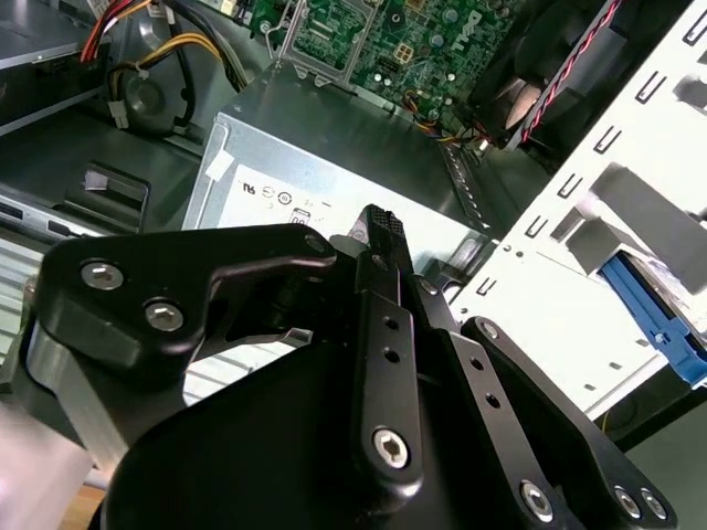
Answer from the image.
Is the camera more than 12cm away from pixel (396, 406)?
no

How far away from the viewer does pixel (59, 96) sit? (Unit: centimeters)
26.9

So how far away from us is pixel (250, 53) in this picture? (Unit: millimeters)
310

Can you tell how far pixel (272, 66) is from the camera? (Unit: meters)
0.280

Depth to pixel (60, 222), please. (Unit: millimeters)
209

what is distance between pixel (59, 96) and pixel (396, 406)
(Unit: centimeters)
30.2

